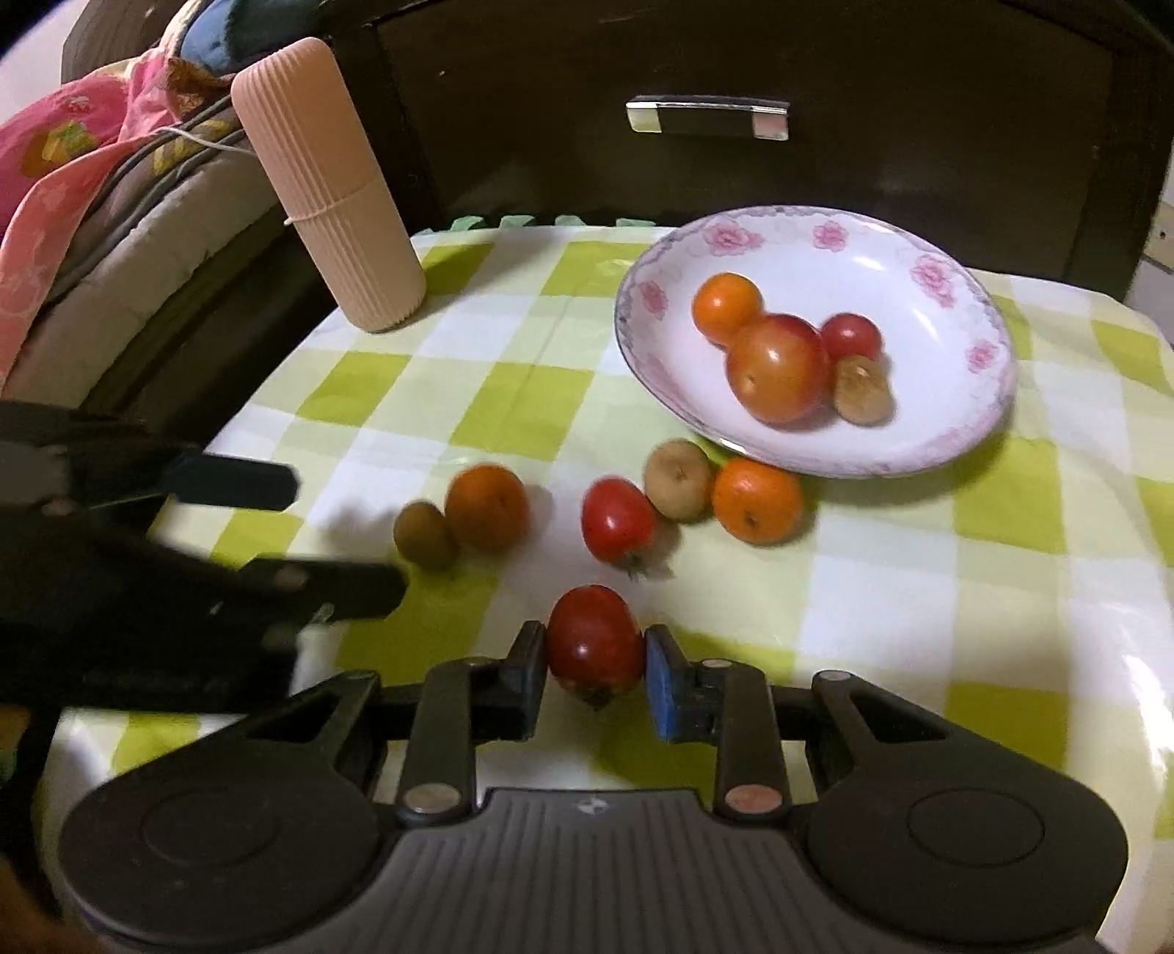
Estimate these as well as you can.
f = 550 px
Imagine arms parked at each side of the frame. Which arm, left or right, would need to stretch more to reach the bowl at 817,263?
left
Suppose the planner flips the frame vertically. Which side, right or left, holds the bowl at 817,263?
right
